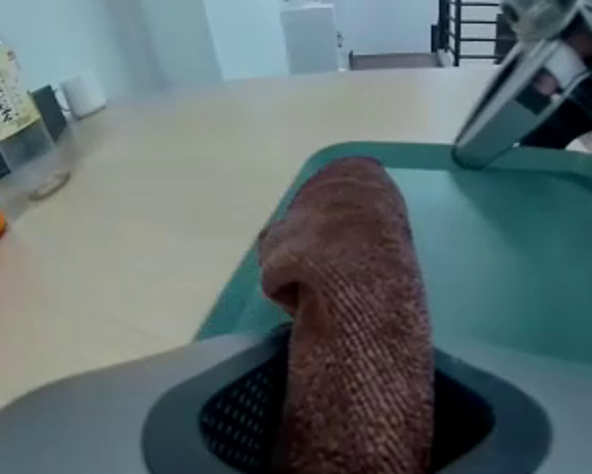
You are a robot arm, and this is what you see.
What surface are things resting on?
They are on a light-coloured tabletop.
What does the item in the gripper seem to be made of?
Soft, textured fabric
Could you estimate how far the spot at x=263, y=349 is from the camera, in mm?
95 mm
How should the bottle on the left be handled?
Grip it gently around the body and keep it upright.
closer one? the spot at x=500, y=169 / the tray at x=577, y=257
the tray at x=577, y=257
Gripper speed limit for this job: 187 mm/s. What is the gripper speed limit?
187 mm/s
